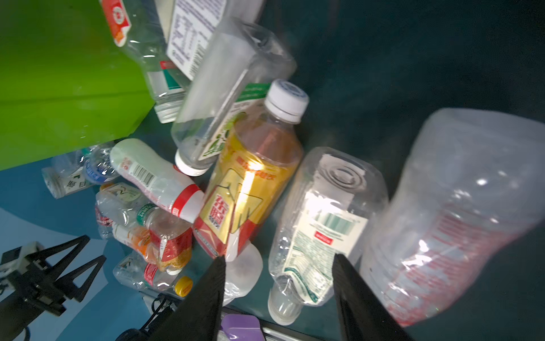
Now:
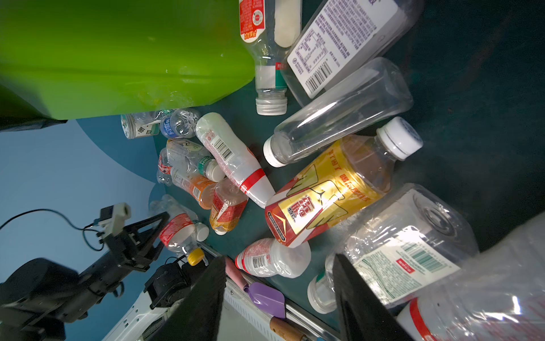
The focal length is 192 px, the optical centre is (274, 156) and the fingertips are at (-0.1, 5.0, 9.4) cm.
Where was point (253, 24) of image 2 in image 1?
[116, 23]
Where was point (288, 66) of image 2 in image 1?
[171, 61]
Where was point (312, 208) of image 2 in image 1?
[227, 207]
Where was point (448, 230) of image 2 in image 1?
[357, 183]
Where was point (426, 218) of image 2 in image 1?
[331, 178]
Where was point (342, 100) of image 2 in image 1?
[210, 75]
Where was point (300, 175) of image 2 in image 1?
[213, 175]
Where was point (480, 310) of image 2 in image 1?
[400, 260]
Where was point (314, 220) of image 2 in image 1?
[234, 220]
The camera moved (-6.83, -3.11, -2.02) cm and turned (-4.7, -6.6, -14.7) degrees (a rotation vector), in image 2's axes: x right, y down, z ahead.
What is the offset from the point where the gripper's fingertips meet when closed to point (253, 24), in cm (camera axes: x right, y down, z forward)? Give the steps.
Same point in image 1: (116, 23)
Lens distortion: small
With the camera's turn undone = (116, 23) rotated by (4.7, 6.6, 14.7) degrees = (180, -24)
Parallax in x = 180 - 253 = -73 px
Pixels from centre = 180 - 274 = -94 px
Depth = (focal length · move right - pixels from centre · move ahead) / parallax = (192 · (-6.83) - (-94) · (-2.02)) / (-73) = (-1311.36 - 189.88) / (-73) = -1501.24 / (-73) = 20.6 cm
Right of the camera ≈ -2.3 cm
Down from the camera ≈ -13.3 cm
From the fingertips = (right, down, depth) - fingertips = (-2.3, -13.3, 20.6) - (-0.1, 5.0, 9.4) = (-2.2, -18.3, 11.2) cm
Between the fingers? no
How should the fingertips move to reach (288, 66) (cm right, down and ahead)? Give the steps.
Same point in image 1: (171, 61)
Lens distortion: small
With the camera's turn undone = (171, 61) rotated by (4.7, 6.6, 14.7) degrees = (222, 25)
Parallax in x = 222 - 288 = -66 px
Pixels from centre = 222 - 274 = -52 px
Depth = (focal length · move right - pixels from centre · move ahead) / parallax = (192 · (-6.83) - (-52) · (-2.02)) / (-66) = (-1311.36 - 105.04) / (-66) = -1416.4 / (-66) = 21.5 cm
Right of the camera ≈ 1.6 cm
Down from the camera ≈ -9.4 cm
From the fingertips = (right, down, depth) - fingertips = (1.6, -9.4, 21.5) - (-0.1, 5.0, 9.4) = (1.7, -14.4, 12.1) cm
Between the fingers? no
